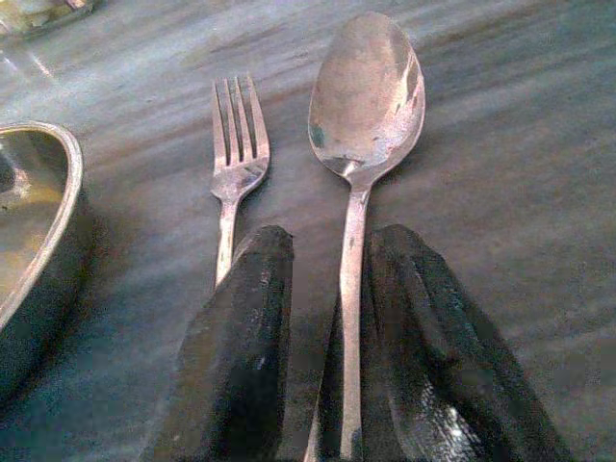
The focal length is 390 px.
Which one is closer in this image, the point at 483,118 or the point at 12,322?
the point at 12,322

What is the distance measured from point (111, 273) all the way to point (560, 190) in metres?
0.142

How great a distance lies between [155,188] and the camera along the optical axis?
0.158 meters

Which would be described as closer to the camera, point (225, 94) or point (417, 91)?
point (417, 91)

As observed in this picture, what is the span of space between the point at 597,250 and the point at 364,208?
0.188ft

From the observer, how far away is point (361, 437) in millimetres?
80

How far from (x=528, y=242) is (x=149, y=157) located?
153mm

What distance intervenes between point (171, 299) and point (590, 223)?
0.382 ft

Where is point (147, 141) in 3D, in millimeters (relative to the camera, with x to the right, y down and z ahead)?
(-76, -38, 183)

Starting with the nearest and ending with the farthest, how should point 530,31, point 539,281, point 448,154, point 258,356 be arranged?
point 258,356, point 539,281, point 448,154, point 530,31

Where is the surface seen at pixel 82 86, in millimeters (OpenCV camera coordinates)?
(-153, -92, 261)

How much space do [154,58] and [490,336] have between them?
0.255 m

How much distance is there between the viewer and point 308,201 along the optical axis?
0.126 meters

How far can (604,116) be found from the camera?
0.109m

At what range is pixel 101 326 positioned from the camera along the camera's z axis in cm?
12.2

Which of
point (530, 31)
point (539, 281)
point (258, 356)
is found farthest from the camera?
point (530, 31)

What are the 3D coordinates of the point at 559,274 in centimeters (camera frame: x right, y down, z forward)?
(5.7, 1.2, 8.8)

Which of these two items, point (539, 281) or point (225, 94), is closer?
point (539, 281)

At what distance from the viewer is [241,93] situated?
178 mm

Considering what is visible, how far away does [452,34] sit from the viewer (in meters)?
0.156

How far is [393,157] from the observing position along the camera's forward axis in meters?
0.127

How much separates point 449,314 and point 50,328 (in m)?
0.115

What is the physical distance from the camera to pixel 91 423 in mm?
104
